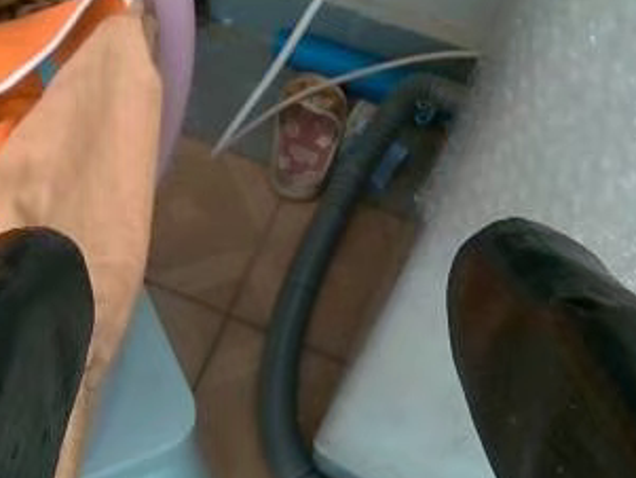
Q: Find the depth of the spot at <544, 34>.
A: 11.9 in from the camera.
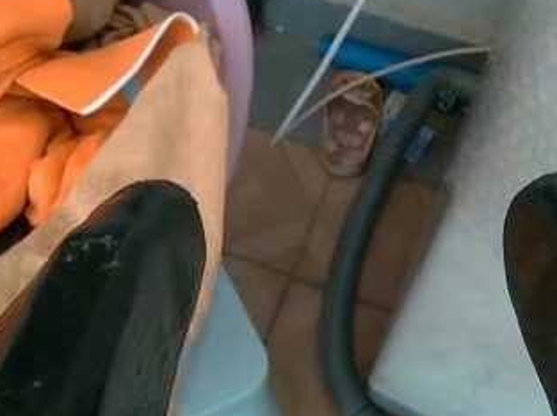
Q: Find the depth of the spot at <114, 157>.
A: 9.5 in from the camera.
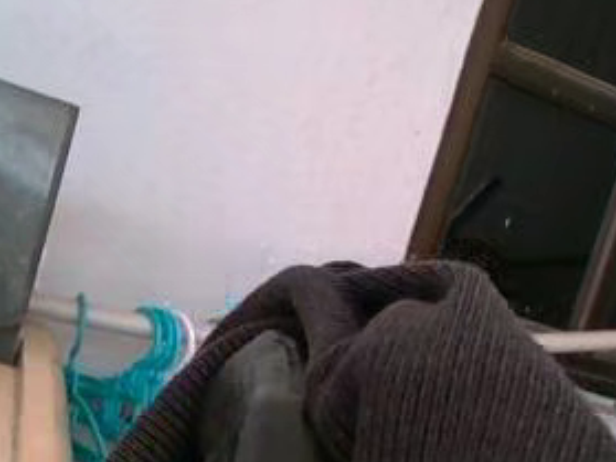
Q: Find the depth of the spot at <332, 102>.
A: 31.4 in from the camera.
